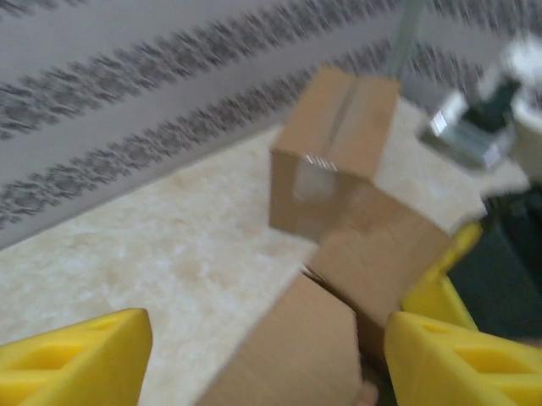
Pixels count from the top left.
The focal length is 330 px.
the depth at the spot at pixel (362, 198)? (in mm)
Somewhere near 198 mm.

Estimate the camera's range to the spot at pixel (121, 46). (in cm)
Roughly 45.1 cm.

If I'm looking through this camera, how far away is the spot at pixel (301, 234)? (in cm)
Close to 52.5 cm.

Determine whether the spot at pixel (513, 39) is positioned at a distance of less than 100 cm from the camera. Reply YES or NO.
YES.

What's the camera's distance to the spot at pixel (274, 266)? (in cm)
50.4 cm.

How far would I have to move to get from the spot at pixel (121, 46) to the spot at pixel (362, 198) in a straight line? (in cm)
Looks like 41.8 cm.

